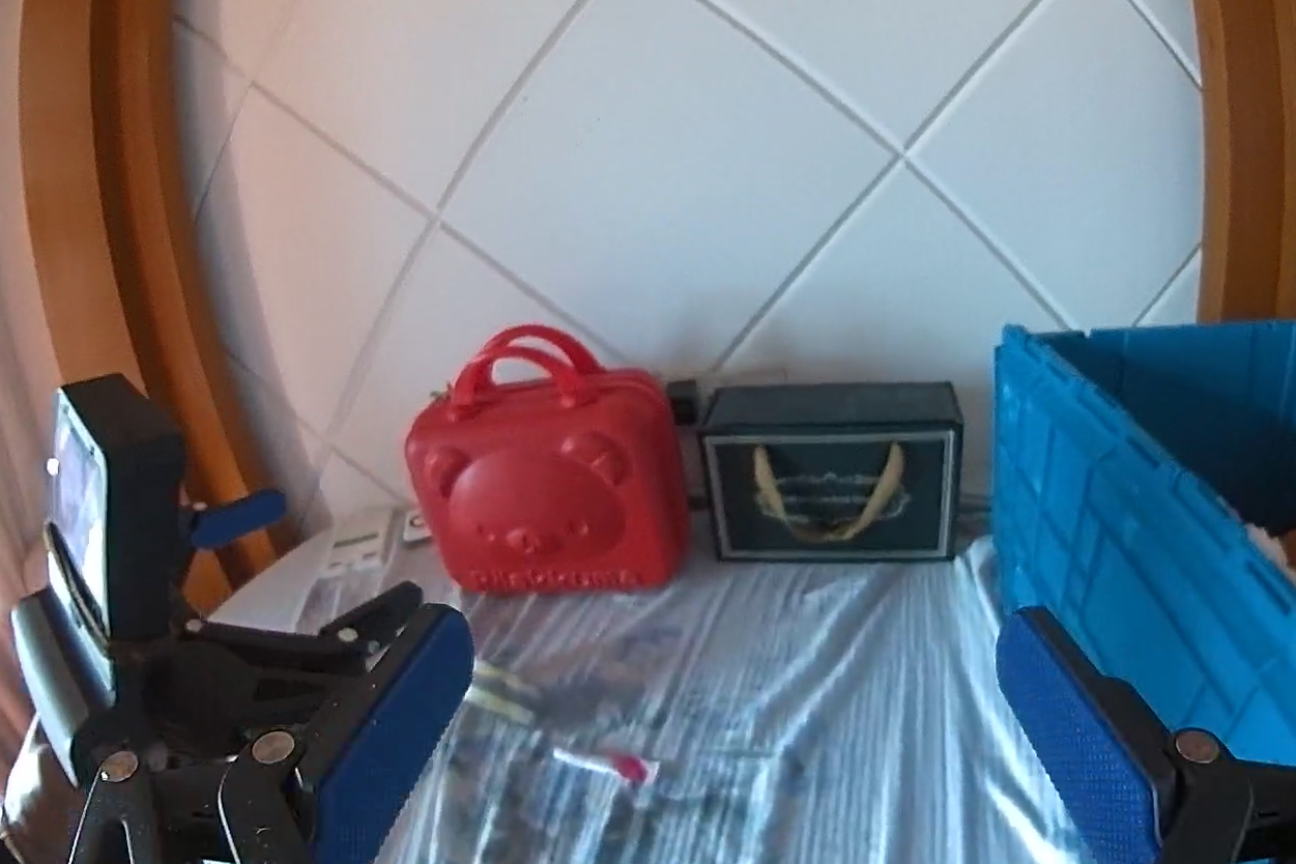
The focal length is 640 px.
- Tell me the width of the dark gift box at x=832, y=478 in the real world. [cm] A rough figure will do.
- Roughly 27cm.
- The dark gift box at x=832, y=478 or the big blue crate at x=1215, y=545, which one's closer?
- Pretty sure it's the big blue crate.
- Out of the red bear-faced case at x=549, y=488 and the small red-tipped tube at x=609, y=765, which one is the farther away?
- Looks like the red bear-faced case.
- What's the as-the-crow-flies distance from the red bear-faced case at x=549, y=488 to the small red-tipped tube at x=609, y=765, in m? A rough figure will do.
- roughly 0.27m
